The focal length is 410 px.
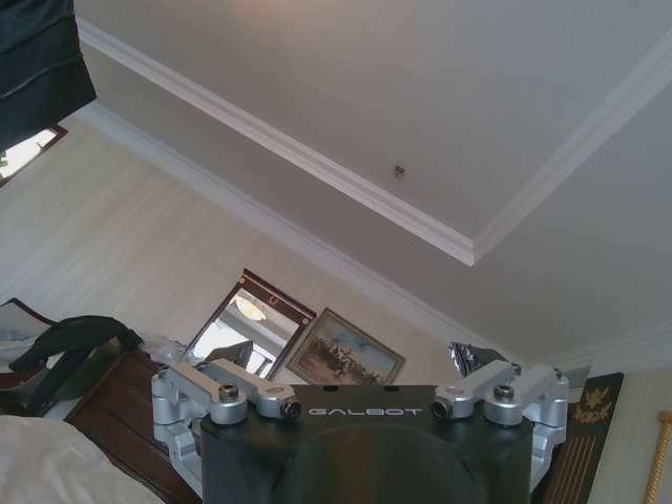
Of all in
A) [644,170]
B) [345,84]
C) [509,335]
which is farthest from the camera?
[509,335]

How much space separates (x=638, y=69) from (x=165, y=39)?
2764 millimetres

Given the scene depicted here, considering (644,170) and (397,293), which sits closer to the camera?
(644,170)

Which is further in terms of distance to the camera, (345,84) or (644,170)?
(345,84)

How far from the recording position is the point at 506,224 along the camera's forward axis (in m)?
2.335

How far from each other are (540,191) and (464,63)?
2.394 ft

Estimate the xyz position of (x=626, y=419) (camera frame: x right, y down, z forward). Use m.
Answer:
(1.540, 0.859, 2.140)

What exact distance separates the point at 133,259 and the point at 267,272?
3.872ft

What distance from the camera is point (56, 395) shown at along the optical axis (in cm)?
257.5

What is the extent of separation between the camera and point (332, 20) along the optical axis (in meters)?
1.979

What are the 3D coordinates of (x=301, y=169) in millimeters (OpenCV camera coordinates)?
(-219, -624, 2987)

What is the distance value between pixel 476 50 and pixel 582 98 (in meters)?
0.466

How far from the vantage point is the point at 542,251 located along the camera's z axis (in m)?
2.289

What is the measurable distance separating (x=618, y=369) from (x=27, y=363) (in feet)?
11.639

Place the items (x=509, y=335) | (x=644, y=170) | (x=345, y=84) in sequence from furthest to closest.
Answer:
(x=509, y=335) → (x=345, y=84) → (x=644, y=170)

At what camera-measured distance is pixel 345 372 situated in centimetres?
339.1

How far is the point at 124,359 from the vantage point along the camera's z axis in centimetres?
284.2

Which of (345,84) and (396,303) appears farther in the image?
(396,303)

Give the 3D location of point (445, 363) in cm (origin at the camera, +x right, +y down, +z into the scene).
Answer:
(96.9, 92.5, 350.8)

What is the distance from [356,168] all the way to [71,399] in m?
2.472

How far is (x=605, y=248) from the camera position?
202.6 cm

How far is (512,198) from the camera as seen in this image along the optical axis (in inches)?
89.36

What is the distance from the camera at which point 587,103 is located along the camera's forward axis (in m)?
1.643
